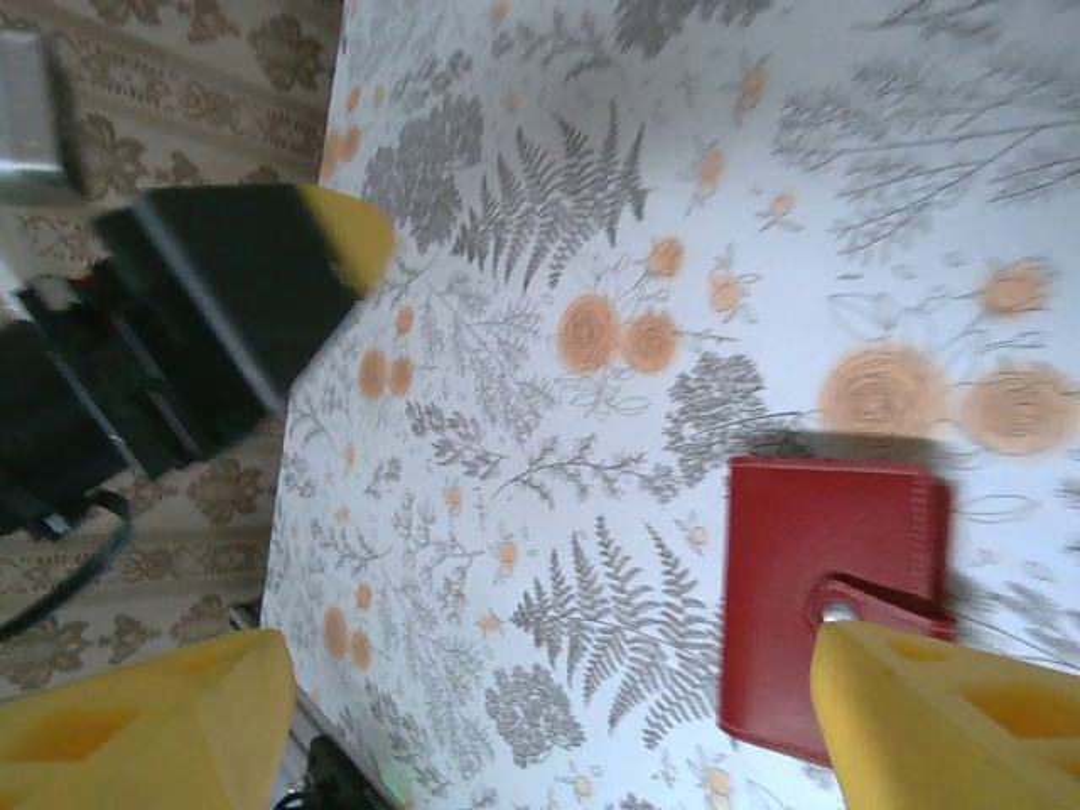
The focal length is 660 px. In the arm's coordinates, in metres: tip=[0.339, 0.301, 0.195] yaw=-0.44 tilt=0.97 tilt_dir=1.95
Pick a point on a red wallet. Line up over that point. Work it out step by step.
Red wallet: pixel (831, 539)
Spot straight below the gripper: (936, 570)
Error right in the image ≈ -0.030 m
Error up in the image ≈ 0.010 m
Image right, in the arm's axes = (cos(yaw), sin(yaw)) = (cos(-0.44), sin(-0.44)) = (0.905, -0.426)
Image up, in the arm's axes = (-sin(yaw), cos(yaw)) = (0.426, 0.905)
Move = error right × image right + error up × image up = -0.030 × (0.905, -0.426) + 0.010 × (0.426, 0.905) = (-0.023, 0.022) m
Goal = tip + move = (0.339, 0.301) + (-0.023, 0.022) = (0.316, 0.323) m
Distance to move = √((-0.023)² + 0.022²) = 0.032 m
Lined up before moving (within 0.02 m)? 0.032 ≥ 0.02, so no
